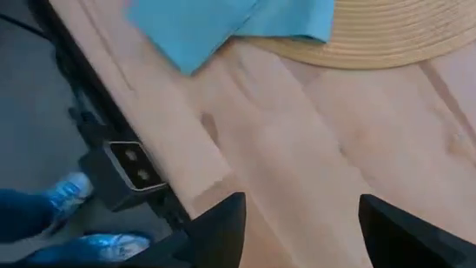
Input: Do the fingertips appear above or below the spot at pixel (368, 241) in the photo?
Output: above
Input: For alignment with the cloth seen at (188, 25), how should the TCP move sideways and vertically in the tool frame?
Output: left by 8.8 cm and up by 7.8 cm
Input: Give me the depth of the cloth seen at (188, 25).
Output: 24.0 cm
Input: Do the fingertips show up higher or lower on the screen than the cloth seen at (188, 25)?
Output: lower
